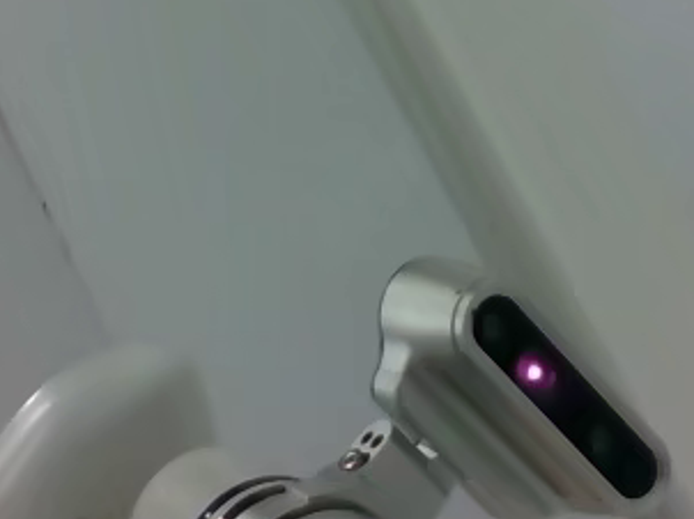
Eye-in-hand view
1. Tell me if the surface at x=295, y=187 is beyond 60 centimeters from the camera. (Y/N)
Y
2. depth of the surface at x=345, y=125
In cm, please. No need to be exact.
120 centimeters
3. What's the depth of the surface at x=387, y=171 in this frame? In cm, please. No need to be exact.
119 centimeters
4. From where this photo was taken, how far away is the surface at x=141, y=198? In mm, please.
1252 millimeters
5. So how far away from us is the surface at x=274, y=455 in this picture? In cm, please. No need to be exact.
122 centimeters
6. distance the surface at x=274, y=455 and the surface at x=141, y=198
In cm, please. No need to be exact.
26 centimeters
